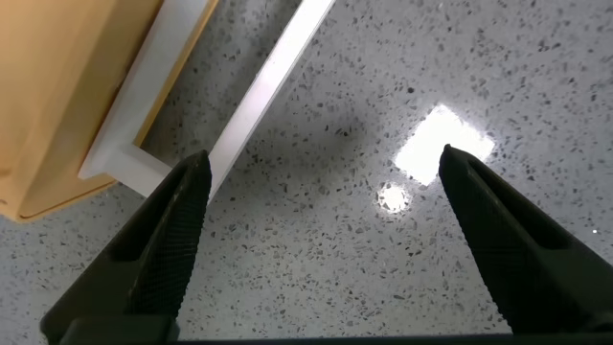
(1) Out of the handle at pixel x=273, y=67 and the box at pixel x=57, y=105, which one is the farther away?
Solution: The handle
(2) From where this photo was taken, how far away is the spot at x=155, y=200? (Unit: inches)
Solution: 3.4 in
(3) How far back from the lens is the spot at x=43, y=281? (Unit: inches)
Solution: 8.6 in
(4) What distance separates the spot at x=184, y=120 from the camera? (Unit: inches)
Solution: 7.4 in
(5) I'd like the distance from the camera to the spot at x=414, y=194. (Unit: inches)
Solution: 7.6 in
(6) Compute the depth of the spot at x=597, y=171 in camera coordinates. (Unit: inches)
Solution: 7.3 in
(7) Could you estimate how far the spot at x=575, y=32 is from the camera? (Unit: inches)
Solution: 6.7 in
